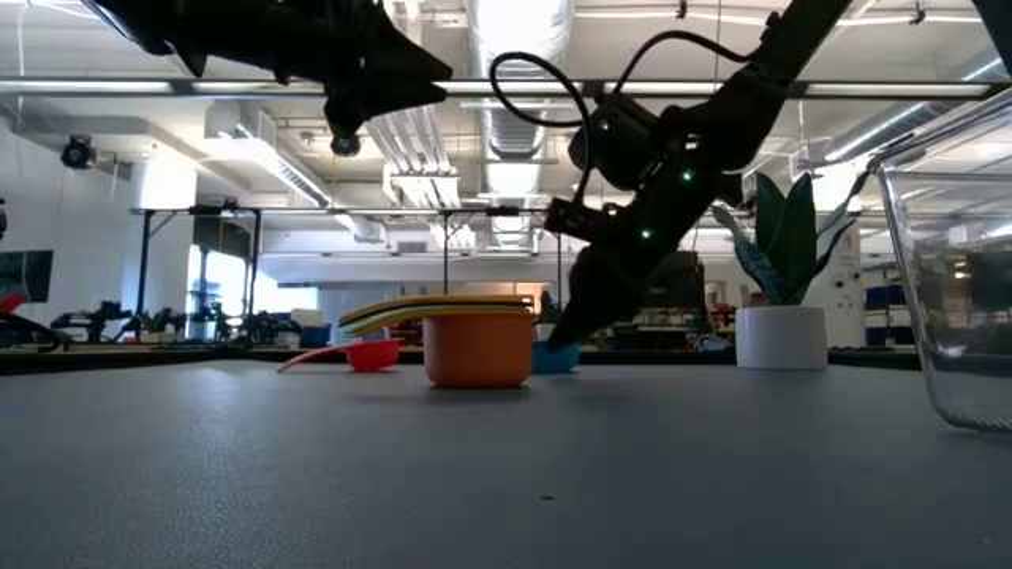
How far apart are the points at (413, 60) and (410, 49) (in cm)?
1.0
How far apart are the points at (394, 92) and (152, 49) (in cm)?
20.4
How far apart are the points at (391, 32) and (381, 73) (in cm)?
3.6
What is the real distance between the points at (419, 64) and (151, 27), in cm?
21.3
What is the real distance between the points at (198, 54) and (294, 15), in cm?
8.8
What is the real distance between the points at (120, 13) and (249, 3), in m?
0.092
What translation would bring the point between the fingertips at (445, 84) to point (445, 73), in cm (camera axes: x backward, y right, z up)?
1.9, 0.2, 0.2
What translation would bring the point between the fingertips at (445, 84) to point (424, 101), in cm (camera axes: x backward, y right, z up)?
-1.1, -2.0, -1.2
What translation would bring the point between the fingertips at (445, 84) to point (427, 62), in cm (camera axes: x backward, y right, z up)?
2.6, -1.2, 0.9
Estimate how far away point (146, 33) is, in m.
0.418
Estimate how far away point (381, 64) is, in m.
0.418
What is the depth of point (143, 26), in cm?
40.9
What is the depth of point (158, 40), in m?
0.429
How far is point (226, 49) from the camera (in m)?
0.421
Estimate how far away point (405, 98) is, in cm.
47.5
